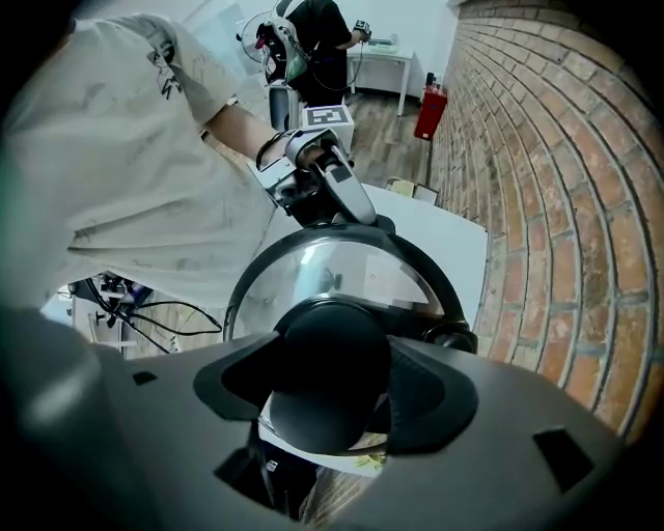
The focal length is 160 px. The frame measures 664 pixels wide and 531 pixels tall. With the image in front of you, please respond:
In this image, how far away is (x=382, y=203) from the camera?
15.37 inches

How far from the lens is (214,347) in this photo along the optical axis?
6.3cm

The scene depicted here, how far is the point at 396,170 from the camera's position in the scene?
1264mm

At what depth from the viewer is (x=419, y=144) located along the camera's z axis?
4.282 feet

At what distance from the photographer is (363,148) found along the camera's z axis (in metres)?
1.383

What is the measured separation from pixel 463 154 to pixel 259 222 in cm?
94.9

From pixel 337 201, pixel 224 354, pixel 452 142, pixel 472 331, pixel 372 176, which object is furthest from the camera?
pixel 372 176

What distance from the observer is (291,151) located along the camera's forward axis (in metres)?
0.156

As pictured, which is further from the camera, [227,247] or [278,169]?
[227,247]

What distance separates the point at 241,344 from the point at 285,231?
1.248 feet

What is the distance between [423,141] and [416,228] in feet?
5.604

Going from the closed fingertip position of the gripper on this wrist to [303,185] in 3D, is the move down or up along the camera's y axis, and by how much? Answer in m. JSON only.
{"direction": "up", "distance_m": 0.152}

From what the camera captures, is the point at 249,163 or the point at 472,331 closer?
the point at 249,163

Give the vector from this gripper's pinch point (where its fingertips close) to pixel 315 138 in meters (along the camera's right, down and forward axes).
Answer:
(-0.013, -0.190, 0.043)

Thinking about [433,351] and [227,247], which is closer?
[433,351]

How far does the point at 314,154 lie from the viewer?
16.3 centimetres

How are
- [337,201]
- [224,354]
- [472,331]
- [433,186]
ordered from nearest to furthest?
[224,354] → [337,201] → [472,331] → [433,186]

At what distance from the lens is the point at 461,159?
57.1 centimetres

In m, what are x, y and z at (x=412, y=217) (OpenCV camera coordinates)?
(0.200, -0.113, 0.369)

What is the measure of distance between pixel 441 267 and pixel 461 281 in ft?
0.209

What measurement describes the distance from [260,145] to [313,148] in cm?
11.7

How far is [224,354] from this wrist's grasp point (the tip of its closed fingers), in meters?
0.065

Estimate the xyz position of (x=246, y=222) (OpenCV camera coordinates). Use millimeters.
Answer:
(-224, -100, 369)

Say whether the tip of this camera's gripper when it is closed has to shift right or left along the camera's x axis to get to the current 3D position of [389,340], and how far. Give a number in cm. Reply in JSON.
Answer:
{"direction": "right", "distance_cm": 4.2}

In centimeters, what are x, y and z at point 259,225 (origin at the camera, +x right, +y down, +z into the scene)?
(-20.5, -10.0, 40.9)

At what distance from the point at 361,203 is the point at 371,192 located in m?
0.287

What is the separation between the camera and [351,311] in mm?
95
